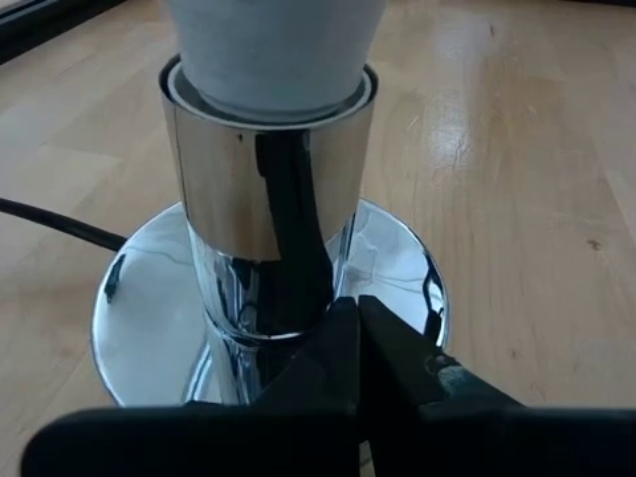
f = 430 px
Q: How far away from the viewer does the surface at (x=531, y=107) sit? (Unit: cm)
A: 29.9 cm
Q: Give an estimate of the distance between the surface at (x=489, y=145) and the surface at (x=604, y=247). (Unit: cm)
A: 9.1 cm
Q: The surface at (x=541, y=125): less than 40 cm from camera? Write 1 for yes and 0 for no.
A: 1
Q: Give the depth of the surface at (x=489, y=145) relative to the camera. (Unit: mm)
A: 267 mm
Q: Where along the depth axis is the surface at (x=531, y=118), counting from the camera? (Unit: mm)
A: 290 mm
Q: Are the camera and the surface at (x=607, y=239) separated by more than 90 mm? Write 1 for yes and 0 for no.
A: 1
